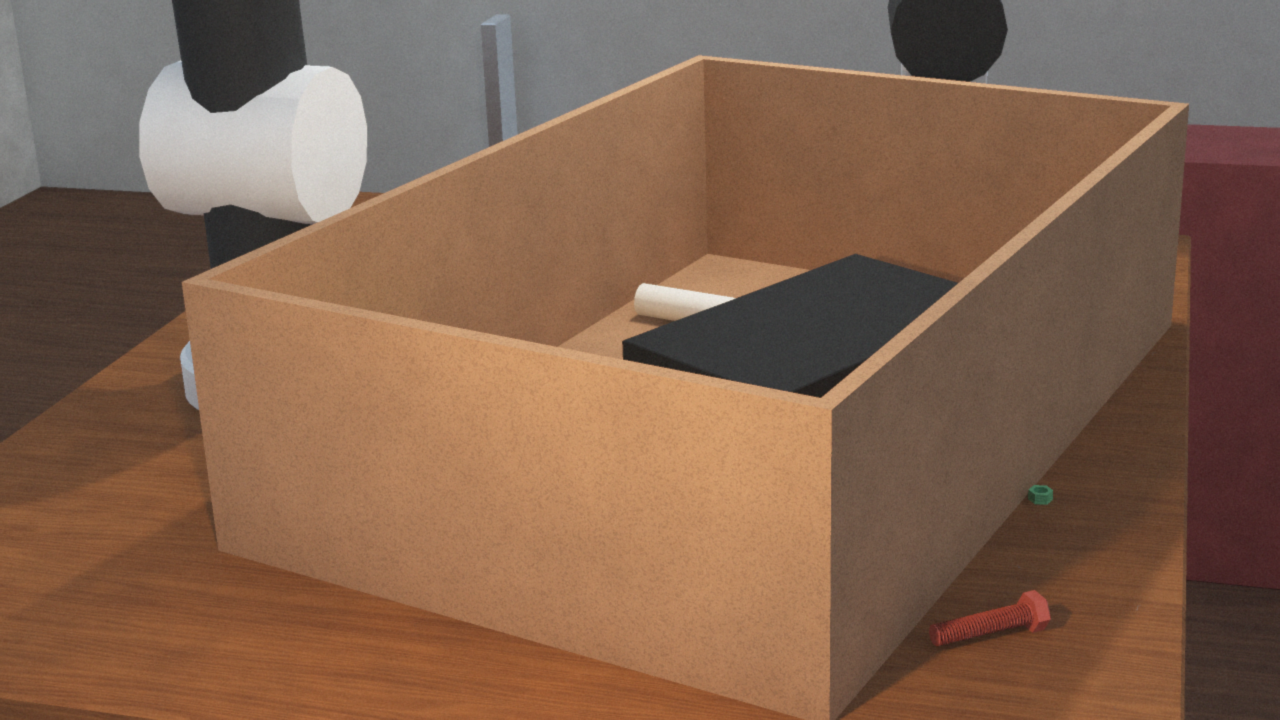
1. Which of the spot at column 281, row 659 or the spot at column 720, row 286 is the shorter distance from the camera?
the spot at column 281, row 659
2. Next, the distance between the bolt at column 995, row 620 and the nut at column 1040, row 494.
0.164 m
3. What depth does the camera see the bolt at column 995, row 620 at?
0.965 m
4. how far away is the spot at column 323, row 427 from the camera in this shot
1.011 m
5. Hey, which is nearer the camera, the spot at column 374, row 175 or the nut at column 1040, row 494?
the nut at column 1040, row 494
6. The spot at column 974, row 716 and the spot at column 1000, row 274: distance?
0.249 m
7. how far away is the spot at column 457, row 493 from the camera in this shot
0.976 m
